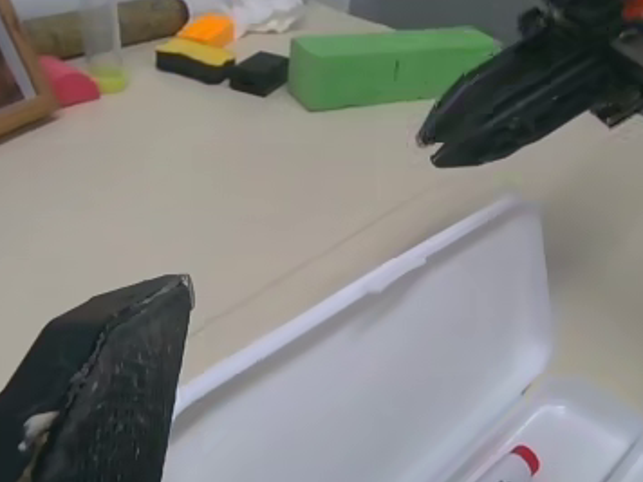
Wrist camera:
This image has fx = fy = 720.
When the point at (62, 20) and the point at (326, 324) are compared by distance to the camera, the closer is the point at (326, 324).
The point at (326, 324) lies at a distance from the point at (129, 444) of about 16.1 cm.
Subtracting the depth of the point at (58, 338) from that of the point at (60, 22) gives 57.5 cm.
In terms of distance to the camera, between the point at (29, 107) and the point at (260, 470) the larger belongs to the point at (29, 107).
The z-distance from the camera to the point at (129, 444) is 7.9 cm.
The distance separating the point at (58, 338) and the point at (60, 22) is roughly 64.4 cm.
